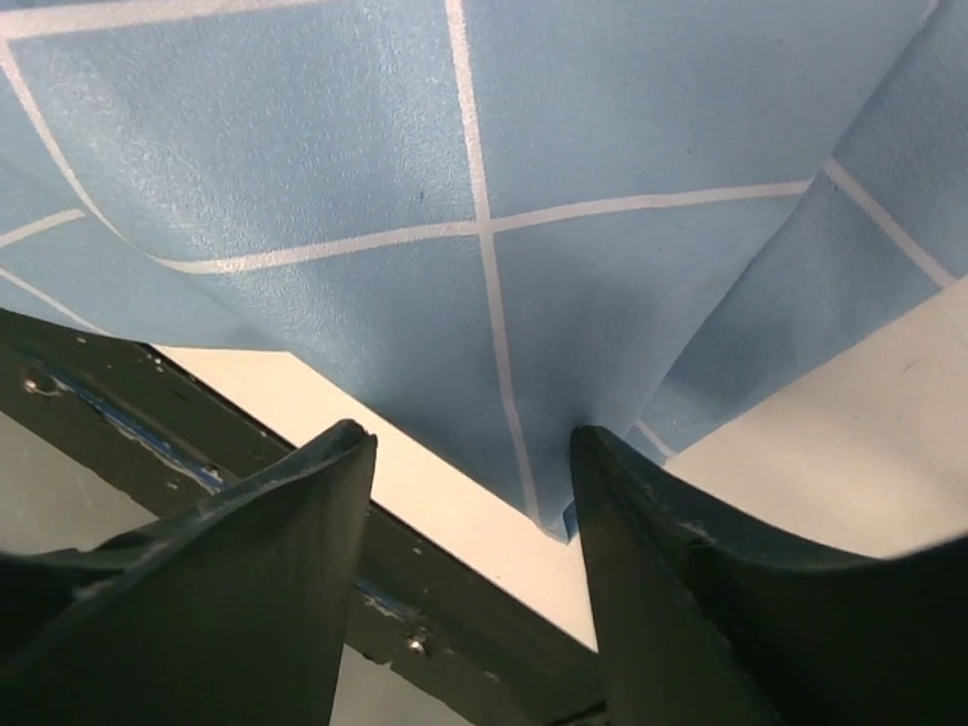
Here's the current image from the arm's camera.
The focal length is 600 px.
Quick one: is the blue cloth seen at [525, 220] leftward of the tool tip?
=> No.
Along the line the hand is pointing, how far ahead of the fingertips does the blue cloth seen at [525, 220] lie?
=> The forward distance from the fingertips along the tool axis to the blue cloth seen at [525, 220] is 0.019 metres.
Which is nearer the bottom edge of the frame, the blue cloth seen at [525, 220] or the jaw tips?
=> The jaw tips are nearer the bottom of the frame than the blue cloth seen at [525, 220].
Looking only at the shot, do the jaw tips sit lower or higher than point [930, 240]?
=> The jaw tips are lower in the shot.
